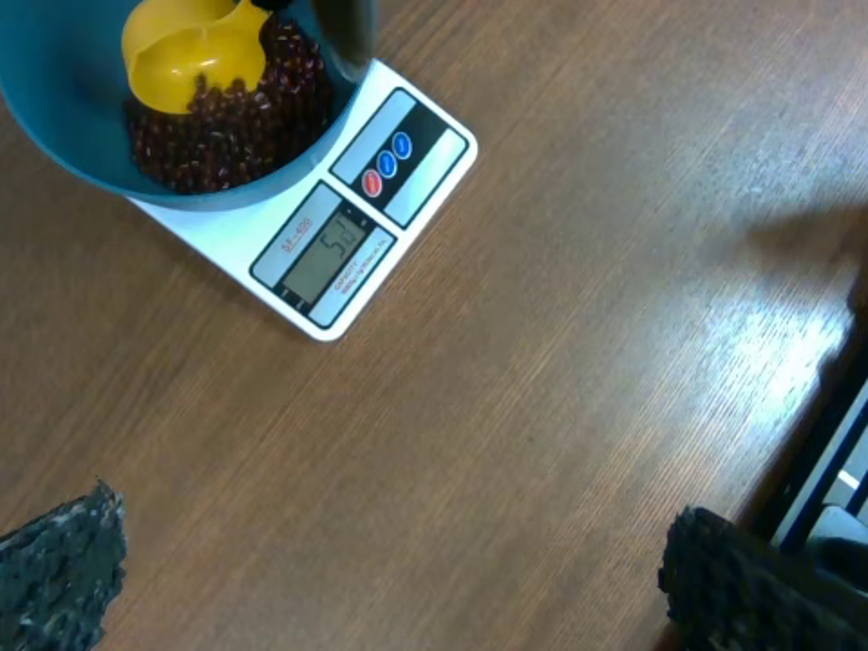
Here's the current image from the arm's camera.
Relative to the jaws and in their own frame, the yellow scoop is 10 cm to the left, 7 cm up and 24 cm forward.
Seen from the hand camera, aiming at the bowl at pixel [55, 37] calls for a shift up.
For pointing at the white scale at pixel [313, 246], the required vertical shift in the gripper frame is down.
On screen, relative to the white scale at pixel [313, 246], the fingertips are lower.
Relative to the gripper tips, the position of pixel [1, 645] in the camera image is lower.
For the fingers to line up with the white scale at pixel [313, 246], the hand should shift 5 cm to the left.
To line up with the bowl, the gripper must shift left.
